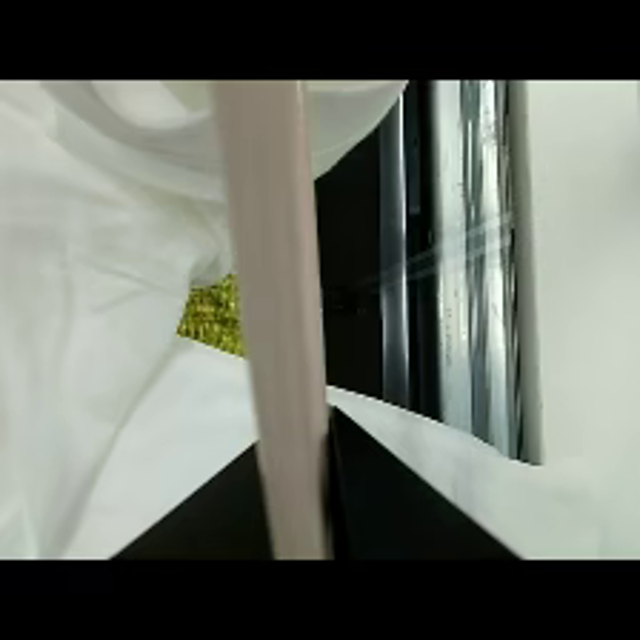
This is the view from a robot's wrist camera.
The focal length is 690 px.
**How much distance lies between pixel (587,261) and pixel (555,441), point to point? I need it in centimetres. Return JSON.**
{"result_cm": 8.6}

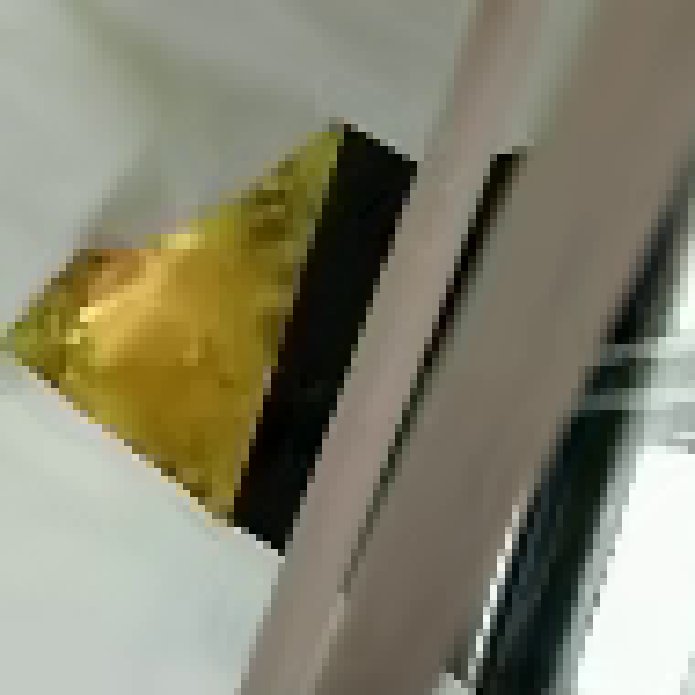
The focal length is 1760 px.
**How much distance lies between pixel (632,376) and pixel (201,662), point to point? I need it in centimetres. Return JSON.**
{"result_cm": 10.1}

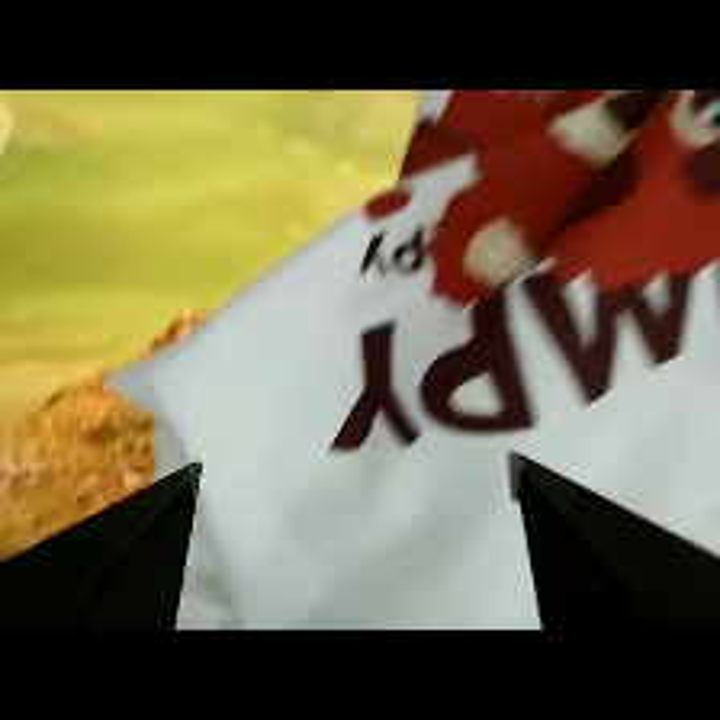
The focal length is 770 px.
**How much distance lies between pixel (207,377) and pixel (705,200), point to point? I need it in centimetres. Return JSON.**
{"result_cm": 20.7}

